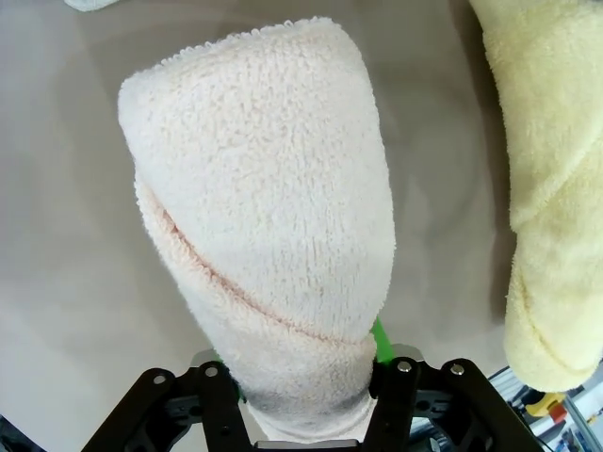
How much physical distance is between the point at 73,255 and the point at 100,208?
0.111 feet

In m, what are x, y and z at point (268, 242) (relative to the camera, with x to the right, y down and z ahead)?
(-0.007, 0.002, 0.076)

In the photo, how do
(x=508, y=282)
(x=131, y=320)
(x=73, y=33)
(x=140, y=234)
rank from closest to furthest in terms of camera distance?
1. (x=73, y=33)
2. (x=140, y=234)
3. (x=131, y=320)
4. (x=508, y=282)

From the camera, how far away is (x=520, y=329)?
0.526ft

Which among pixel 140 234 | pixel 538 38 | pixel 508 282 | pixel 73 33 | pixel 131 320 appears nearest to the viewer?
pixel 538 38

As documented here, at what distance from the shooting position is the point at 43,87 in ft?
0.360

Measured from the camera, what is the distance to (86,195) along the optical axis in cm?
13.5

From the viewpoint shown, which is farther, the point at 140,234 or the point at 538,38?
the point at 140,234

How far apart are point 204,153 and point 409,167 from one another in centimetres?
10.9

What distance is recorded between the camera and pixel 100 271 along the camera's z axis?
15.4 centimetres

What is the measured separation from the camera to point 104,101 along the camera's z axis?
0.389 ft

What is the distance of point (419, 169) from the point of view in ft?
0.491

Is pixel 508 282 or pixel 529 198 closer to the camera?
pixel 529 198

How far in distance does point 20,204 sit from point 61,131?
4.9 centimetres

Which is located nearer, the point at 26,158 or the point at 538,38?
the point at 538,38

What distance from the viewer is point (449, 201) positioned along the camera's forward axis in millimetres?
160

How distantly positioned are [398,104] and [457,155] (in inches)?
1.58

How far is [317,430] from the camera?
116 millimetres

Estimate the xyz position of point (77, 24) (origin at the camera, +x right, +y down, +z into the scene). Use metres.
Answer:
(-0.092, -0.086, 0.101)

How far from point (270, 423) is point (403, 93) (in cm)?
14.4

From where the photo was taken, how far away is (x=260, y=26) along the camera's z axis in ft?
0.376

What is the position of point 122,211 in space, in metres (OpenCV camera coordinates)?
(-0.081, -0.009, 0.141)

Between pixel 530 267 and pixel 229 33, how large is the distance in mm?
171
